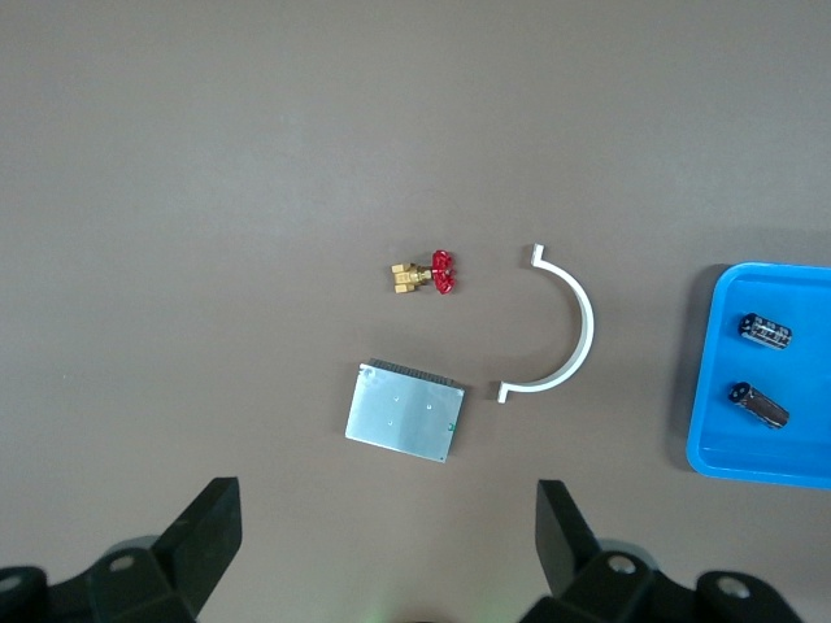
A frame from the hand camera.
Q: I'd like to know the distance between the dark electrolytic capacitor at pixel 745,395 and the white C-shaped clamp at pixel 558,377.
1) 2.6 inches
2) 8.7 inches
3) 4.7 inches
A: 2
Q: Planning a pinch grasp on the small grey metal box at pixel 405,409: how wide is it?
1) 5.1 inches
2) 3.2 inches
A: 1
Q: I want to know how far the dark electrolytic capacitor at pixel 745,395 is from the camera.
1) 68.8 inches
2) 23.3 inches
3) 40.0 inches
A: 2
